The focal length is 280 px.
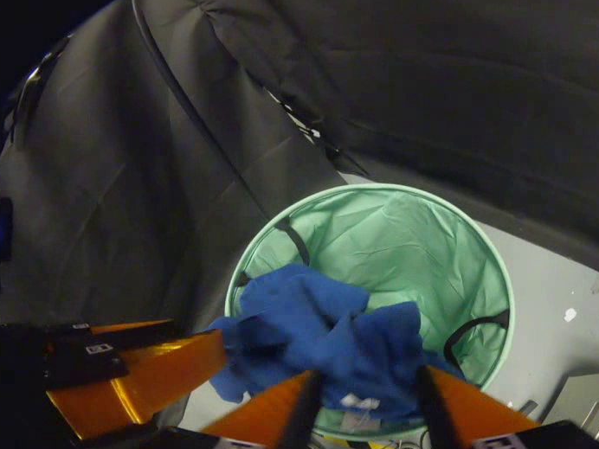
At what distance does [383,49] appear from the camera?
57.8cm

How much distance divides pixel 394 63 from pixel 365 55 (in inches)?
3.45

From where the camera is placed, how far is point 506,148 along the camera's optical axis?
58.2 centimetres

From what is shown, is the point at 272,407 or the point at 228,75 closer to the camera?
the point at 272,407

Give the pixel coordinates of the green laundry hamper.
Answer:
[413, 253]

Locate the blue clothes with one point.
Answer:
(327, 335)

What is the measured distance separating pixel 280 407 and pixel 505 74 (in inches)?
29.11

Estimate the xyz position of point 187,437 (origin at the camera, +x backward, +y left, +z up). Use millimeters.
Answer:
(-65, 47, -80)

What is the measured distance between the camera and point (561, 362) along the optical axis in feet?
1.539

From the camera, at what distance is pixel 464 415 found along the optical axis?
71 mm

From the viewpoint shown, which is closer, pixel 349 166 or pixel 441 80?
pixel 441 80

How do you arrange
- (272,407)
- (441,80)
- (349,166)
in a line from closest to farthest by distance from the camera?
1. (272,407)
2. (441,80)
3. (349,166)

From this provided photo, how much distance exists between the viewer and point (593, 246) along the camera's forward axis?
53.9cm

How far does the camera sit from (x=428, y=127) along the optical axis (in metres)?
0.723

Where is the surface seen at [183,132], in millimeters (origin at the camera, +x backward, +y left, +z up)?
(-715, 346, 302)

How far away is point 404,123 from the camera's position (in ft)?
2.527

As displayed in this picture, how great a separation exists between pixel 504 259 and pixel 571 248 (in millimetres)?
282

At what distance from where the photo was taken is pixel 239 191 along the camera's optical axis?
91.8cm

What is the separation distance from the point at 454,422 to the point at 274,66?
1101 mm
